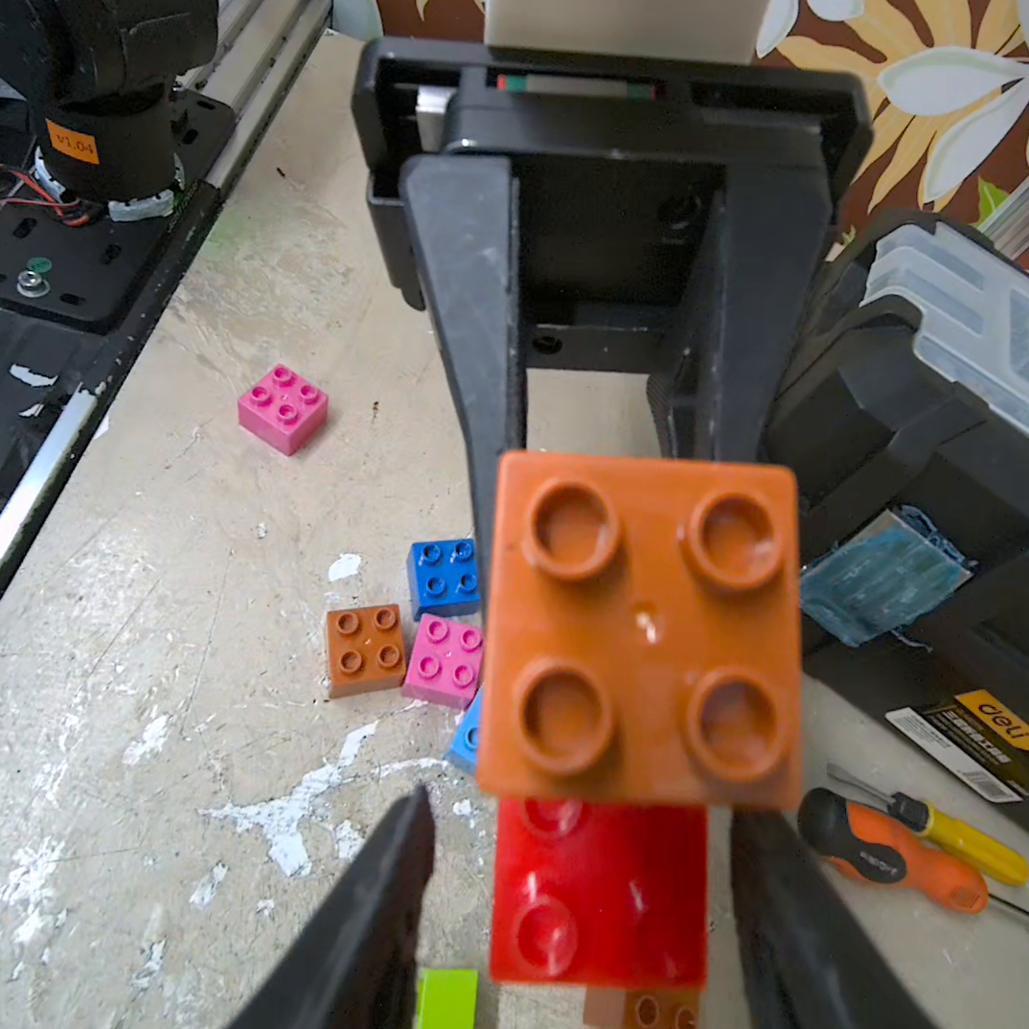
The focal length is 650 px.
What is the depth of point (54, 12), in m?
0.269
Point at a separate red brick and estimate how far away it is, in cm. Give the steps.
Location: (596, 893)
Edge pixels: (494, 890), (706, 900)
Apparent span = sqrt((706 - 494)^2 + (900 - 890)^2) = 212 px
Actual span ≈ 2.9 cm
Depth = focal length * actual span / apparent span = 650 * 2.9 / 212 = 8.9 cm
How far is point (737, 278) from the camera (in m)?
0.113
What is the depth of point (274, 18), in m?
0.528
